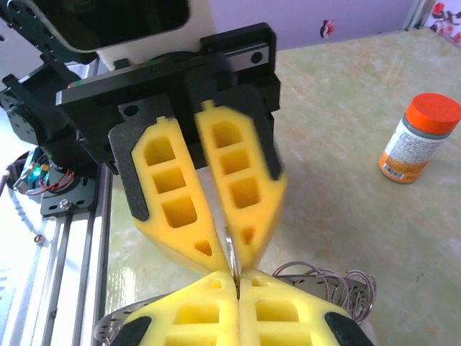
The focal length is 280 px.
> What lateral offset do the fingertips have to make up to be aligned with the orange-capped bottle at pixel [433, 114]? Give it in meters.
0.213 m to the right
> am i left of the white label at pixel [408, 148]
yes
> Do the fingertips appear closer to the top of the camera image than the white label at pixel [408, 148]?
no
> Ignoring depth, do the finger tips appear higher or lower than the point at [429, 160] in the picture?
lower
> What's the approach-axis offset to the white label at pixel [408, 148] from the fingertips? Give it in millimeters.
244 mm
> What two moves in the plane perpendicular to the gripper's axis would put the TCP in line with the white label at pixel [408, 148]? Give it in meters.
0.208 m to the right and 0.039 m down
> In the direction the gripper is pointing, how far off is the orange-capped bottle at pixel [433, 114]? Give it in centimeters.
22.7 cm
